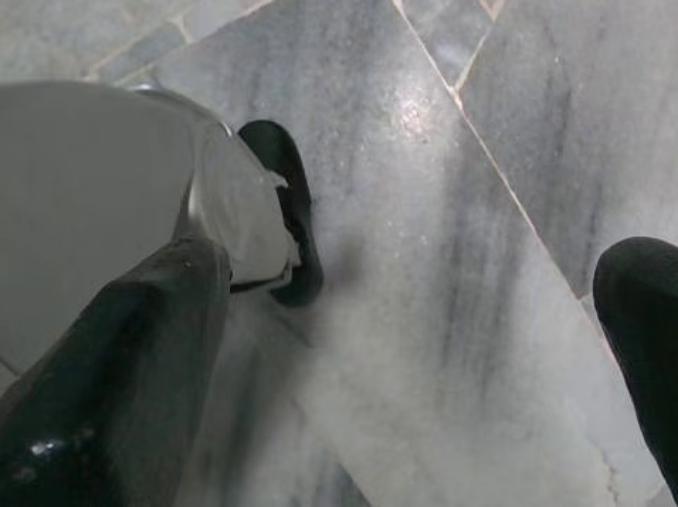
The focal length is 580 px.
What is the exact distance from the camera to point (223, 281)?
9.9 centimetres

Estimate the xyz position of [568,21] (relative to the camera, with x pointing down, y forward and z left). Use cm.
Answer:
(-23.3, 55.8, -23.0)

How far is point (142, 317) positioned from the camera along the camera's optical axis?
0.070 metres

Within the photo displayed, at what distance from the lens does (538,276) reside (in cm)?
60.0

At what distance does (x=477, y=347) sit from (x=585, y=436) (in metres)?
0.156

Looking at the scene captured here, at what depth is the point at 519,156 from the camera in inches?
22.92

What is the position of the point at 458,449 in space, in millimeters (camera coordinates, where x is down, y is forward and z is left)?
(216, 635, -132)

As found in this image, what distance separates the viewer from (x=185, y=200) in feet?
0.668

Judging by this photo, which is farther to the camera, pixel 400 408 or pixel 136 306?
pixel 400 408

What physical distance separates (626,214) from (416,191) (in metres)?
0.221

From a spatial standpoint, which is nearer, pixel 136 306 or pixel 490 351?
pixel 136 306

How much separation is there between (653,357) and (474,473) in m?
0.611

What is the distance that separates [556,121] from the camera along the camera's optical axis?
1.885ft

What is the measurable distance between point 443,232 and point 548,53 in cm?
21.1

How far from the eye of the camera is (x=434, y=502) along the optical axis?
0.647m

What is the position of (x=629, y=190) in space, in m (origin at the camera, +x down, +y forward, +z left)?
(-0.065, 0.581, -0.301)

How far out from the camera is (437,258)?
23.74 inches

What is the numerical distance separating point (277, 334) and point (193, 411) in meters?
0.542

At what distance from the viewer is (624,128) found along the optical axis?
0.572 meters

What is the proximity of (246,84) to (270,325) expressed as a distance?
9.98 inches

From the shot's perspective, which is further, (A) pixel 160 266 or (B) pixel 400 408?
(B) pixel 400 408
